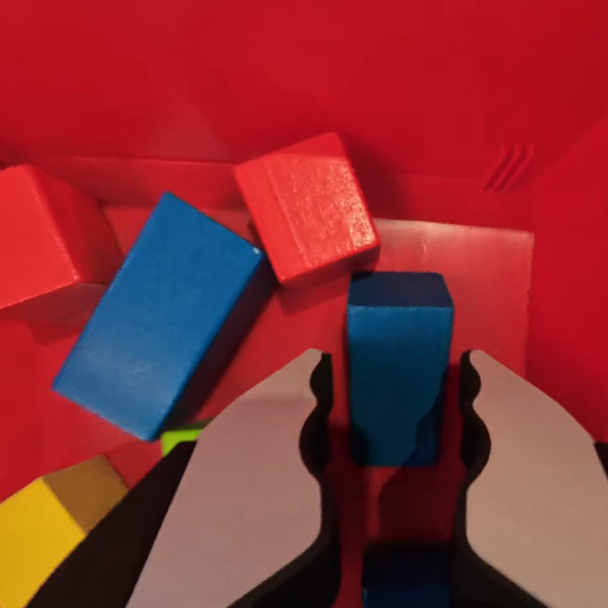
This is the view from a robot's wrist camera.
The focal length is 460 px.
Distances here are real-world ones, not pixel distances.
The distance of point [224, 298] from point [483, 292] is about 8 cm.
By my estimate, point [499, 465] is 8 cm from the camera.
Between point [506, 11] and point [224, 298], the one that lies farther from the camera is point [224, 298].
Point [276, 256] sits 13 cm from the camera.
